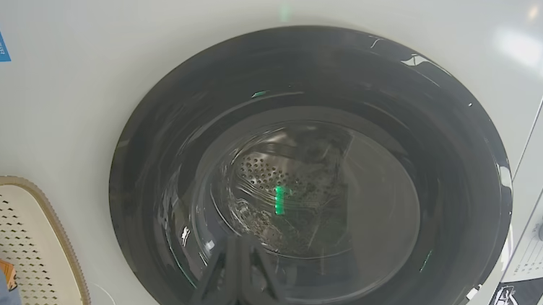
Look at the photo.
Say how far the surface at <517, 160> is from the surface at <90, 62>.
485 mm
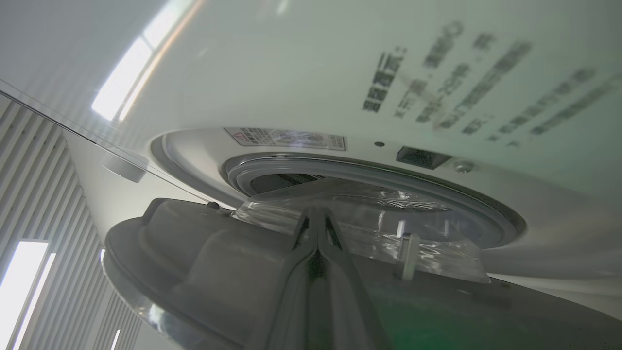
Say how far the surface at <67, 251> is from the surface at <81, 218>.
348 mm
